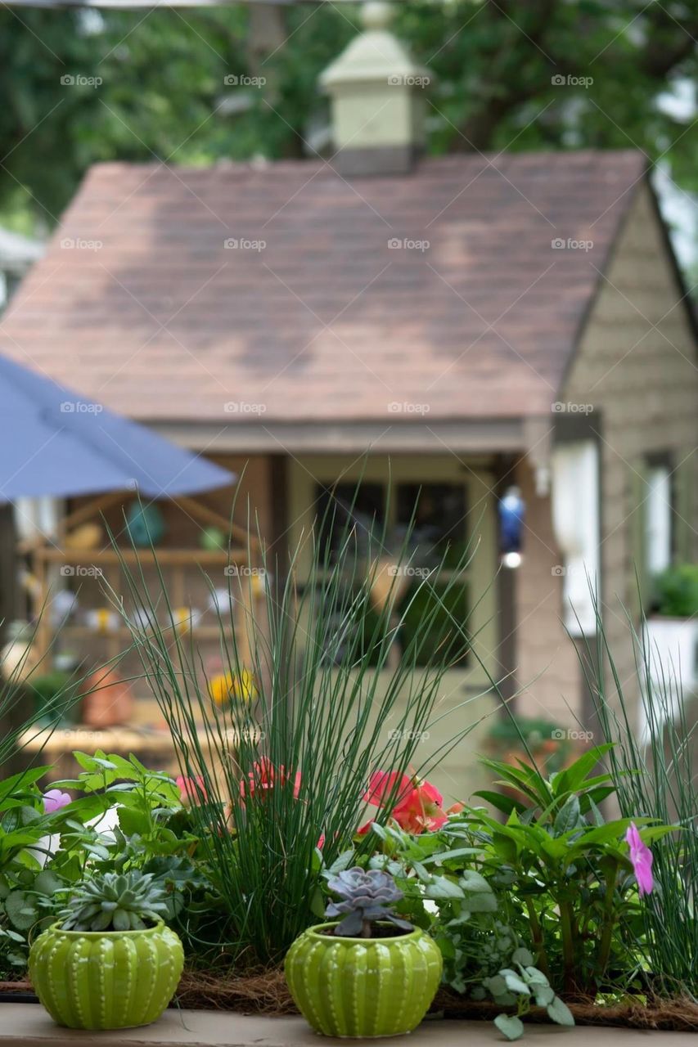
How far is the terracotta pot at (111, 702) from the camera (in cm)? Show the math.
Opposite edges: (108, 667), (108, 729)
True size ≈ 14.2 cm
Apparent size = 729 - 667 = 62 px
Focal length ≈ 3400 px
Distance = focal length × true size / apparent size = 3400 × 14.2 / 62 = 778.7 cm
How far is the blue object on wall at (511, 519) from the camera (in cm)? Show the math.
Opposite edges: (511, 487), (511, 552)
True size ≈ 15.8 cm
Apparent size = 552 - 487 = 65 px
Distance = focal length × true size / apparent size = 3400 × 15.8 / 65 = 826.5 cm
